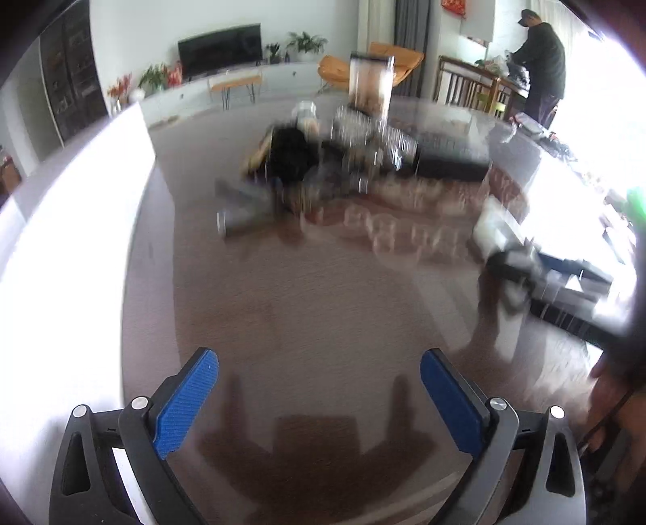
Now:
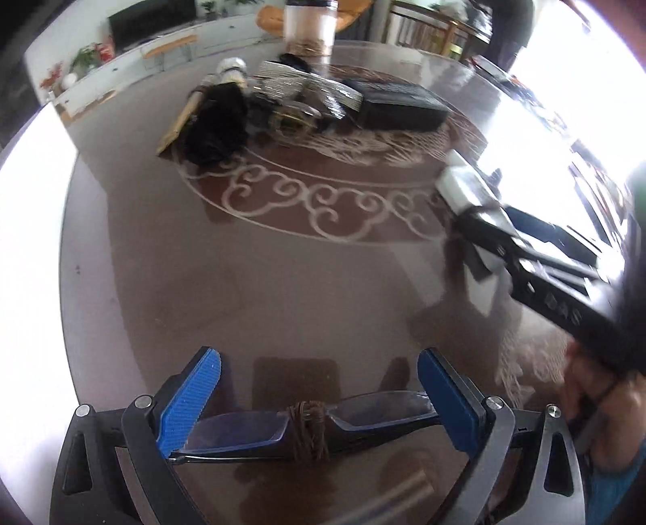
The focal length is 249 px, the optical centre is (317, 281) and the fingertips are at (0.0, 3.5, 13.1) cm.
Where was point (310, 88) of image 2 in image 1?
[376, 141]
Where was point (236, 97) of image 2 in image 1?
[311, 139]
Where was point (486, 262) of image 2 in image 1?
[514, 302]
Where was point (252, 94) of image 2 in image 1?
[325, 139]
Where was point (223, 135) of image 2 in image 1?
[298, 172]
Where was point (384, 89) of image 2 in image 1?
[437, 146]
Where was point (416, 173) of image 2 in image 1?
[459, 220]
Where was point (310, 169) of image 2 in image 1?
[375, 207]
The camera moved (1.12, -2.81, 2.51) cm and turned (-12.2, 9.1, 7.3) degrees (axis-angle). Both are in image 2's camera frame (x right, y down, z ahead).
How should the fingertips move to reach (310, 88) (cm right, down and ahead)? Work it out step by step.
Same point in image 1: (376, 141)
Lens distortion: too large to triangulate
Depth by eye: about 15.5 cm
Right of the camera: about -0.5 cm
Down from the camera: about -15.5 cm
Offset = (right, down, depth) - fingertips = (-0.5, -15.5, 15.5) - (0.0, 3.5, 13.1) = (-0.5, -19.0, 2.4) cm
Between the fingers? no
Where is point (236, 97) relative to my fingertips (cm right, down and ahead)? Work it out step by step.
Same point in image 1: (311, 139)
Lens distortion: too large to triangulate
Depth by eye: about 13.8 cm
Right of the camera: about -5.9 cm
Down from the camera: about -13.5 cm
Offset = (right, down, depth) - fingertips = (-5.9, -13.5, 13.8) - (0.0, 3.5, 13.1) = (-5.9, -17.0, 0.7) cm
Between the fingers? no
